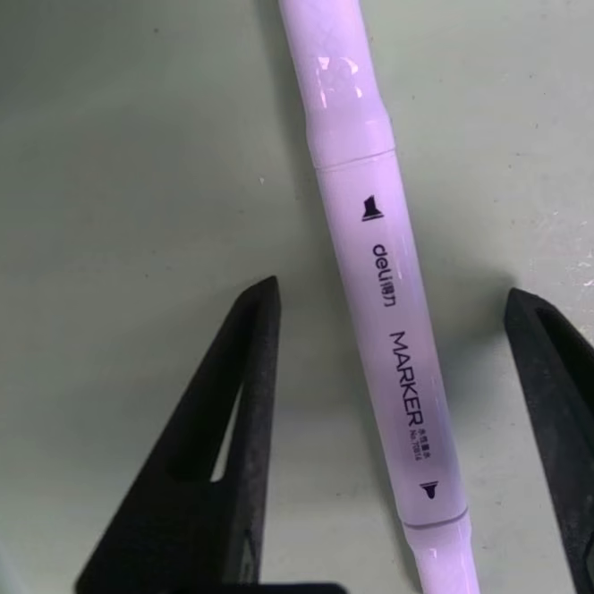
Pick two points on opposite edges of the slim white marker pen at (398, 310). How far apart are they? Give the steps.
Real size ~ 1.5 cm
Edges: (352, 320), (427, 305)
Size in pixels = sqrt((427 - 352)**2 + (320 - 305)**2) = 76 px
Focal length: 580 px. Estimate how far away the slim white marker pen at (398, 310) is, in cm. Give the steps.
Depth = focal length * real size / size in pixels = 580 * 1.5 / 76 = 11.4 cm
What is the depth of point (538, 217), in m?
0.12
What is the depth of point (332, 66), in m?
0.10
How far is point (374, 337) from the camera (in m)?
0.11
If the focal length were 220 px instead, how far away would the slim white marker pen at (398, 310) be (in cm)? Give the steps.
Depth = focal length * real size / size in pixels = 220 * 1.5 / 76 = 4.3 cm
